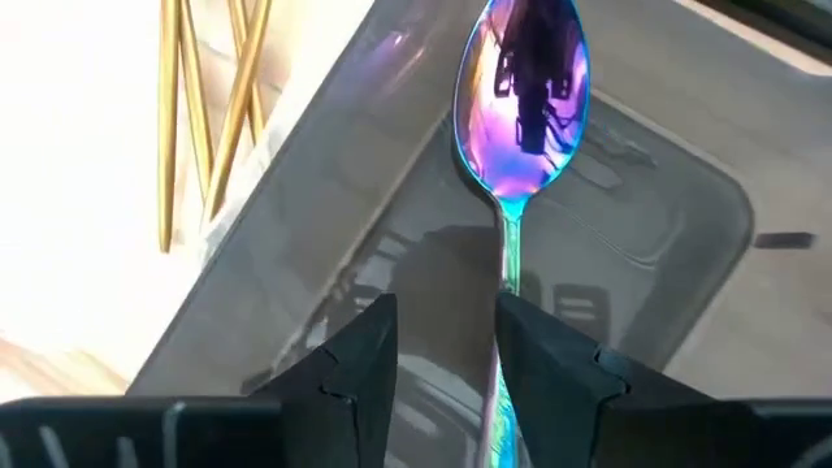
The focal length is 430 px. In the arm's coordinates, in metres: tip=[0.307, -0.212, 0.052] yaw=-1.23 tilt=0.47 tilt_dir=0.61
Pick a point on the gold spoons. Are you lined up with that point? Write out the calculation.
Gold spoons: at (165, 130)
Going straight down, the gripper lands at: (459, 298)
Offset right in the image ≈ -0.123 m
Offset up in the image ≈ 0.069 m
Image right, in the arm's axes = (cos(yaw), sin(yaw)) = (cos(-1.23), sin(-1.23)) = (0.334, -0.942)
Image up, in the arm's axes = (-sin(yaw), cos(yaw)) = (0.942, 0.334)
Move = offset right * image right + offset up * image up = -0.123 * (0.334, -0.942) + 0.069 * (0.942, 0.334) = (0.024, 0.139) m
Goal = tip + move = (0.307, -0.212) + (0.024, 0.139) = (0.331, -0.073) m
Length of the move = sqrt(0.024^2 + 0.139^2) = 0.141 m
Lined up (within 0.02 m)? 0.141 >= 0.02, so no
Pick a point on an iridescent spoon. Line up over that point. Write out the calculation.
Iridescent spoon: at (521, 78)
Going straight down, the gripper lands at: (459, 298)
Offset right in the image ≈ 0.020 m
Offset up in the image ≈ 0.066 m
Image right, in the arm's axes = (cos(yaw), sin(yaw)) = (cos(-1.23), sin(-1.23)) = (0.334, -0.942)
Image up, in the arm's axes = (-sin(yaw), cos(yaw)) = (0.942, 0.334)
Move = offset right * image right + offset up * image up = 0.020 * (0.334, -0.942) + 0.066 * (0.942, 0.334) = (0.069, 0.003) m
Goal = tip + move = (0.307, -0.212) + (0.069, 0.003) = (0.376, -0.209) m
Length of the move = sqrt(0.069^2 + 0.003^2) = 0.069 m
Lined up already (within 0.02 m)? 0.069 >= 0.02, so no
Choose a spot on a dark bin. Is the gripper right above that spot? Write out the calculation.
Dark bin: at (651, 222)
Going straight down, the gripper lands at: (459, 298)
Offset right in the image ≈ 0.070 m
Offset up in the image ≈ 0.028 m
Image right, in the arm's axes = (cos(yaw), sin(yaw)) = (cos(-1.23), sin(-1.23)) = (0.334, -0.942)
Image up, in the arm's axes = (-sin(yaw), cos(yaw)) = (0.942, 0.334)
Move = offset right * image right + offset up * image up = 0.070 * (0.334, -0.942) + 0.028 * (0.942, 0.334) = (0.050, -0.057) m
Goal = tip + move = (0.307, -0.212) + (0.050, -0.057) = (0.357, -0.269) m
Length of the move = sqrt(0.050^2 + (-0.057)^2) = 0.076 m
Lined up (within 0.02 m)? 0.076 >= 0.02, so no
